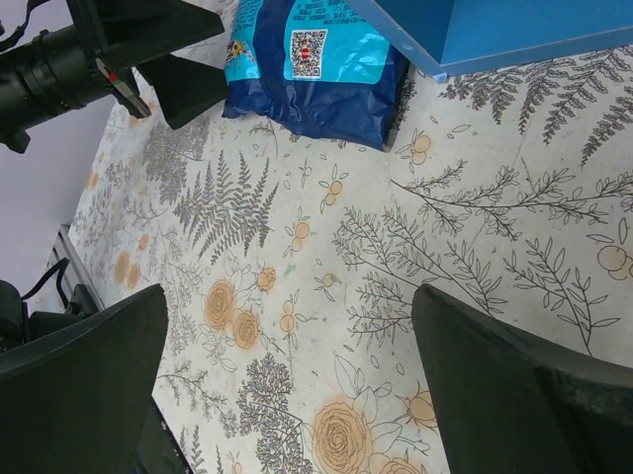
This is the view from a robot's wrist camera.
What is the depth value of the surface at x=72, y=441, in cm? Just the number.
8.2
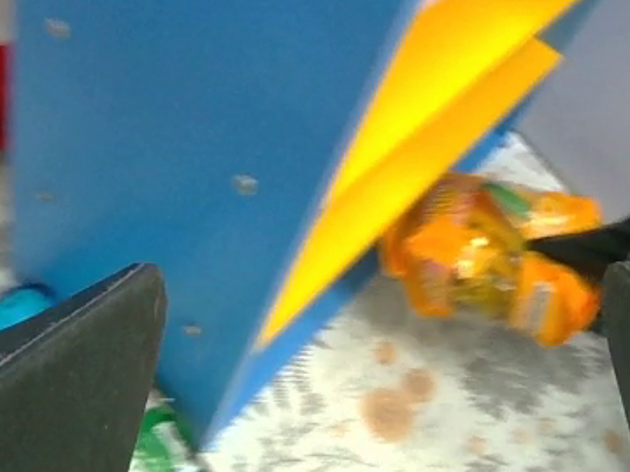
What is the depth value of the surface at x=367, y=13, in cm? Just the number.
26.1
